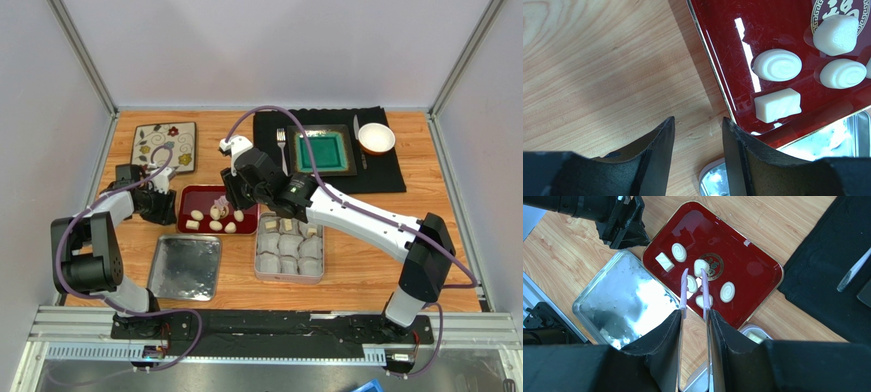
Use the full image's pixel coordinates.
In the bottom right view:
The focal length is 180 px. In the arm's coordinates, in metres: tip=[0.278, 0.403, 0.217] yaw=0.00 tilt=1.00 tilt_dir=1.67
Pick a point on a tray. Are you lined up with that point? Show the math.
Tray: at (751, 269)
Spot straight below the gripper: (710, 312)
Offset right in the picture ≈ 0.080 m
Offset up in the picture ≈ 0.079 m
Picture right, in the arm's axes = (cos(yaw), sin(yaw)) = (cos(0.00), sin(0.00)) = (1.000, 0.000)
Picture up, in the arm's axes = (-sin(yaw), cos(yaw)) = (0.000, 1.000)
Move = offset right × picture right + offset up × picture up = 0.080 × (1.000, 0.000) + 0.079 × (0.000, 1.000) = (0.080, 0.079) m
Target = tip + move = (0.278, 0.403) + (0.080, 0.079) = (0.358, 0.482) m
Length of the move = √(0.080² + 0.079²) = 0.112 m
Lined up (within 0.02 m)? 0.112 ≥ 0.02, so no
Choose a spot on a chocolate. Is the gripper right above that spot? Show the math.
Chocolate: at (691, 283)
Spot straight below the gripper: (710, 312)
Offset right in the picture ≈ -0.035 m
Offset up in the picture ≈ 0.056 m
Picture right, in the arm's axes = (cos(yaw), sin(yaw)) = (cos(0.00), sin(0.00)) = (1.000, 0.000)
Picture up, in the arm's axes = (-sin(yaw), cos(yaw)) = (0.000, 1.000)
Move = offset right × picture right + offset up × picture up = -0.035 × (1.000, 0.000) + 0.056 × (0.000, 1.000) = (-0.035, 0.056) m
Target = tip + move = (0.278, 0.403) + (-0.035, 0.056) = (0.243, 0.459) m
Length of the move = √((-0.035)² + 0.056²) = 0.066 m
Lined up (within 0.02 m)? 0.066 ≥ 0.02, so no
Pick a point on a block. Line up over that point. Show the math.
Block: at (664, 261)
Spot straight below the gripper: (710, 312)
Offset right in the picture ≈ -0.087 m
Offset up in the picture ≈ 0.100 m
Picture right, in the arm's axes = (cos(yaw), sin(yaw)) = (cos(0.00), sin(0.00)) = (1.000, 0.000)
Picture up, in the arm's axes = (-sin(yaw), cos(yaw)) = (0.000, 1.000)
Move = offset right × picture right + offset up × picture up = -0.087 × (1.000, 0.000) + 0.100 × (0.000, 1.000) = (-0.087, 0.100) m
Target = tip + move = (0.278, 0.403) + (-0.087, 0.100) = (0.191, 0.503) m
Length of the move = √((-0.087)² + 0.100²) = 0.133 m
Already lined up (within 0.02 m)? 0.133 ≥ 0.02, so no
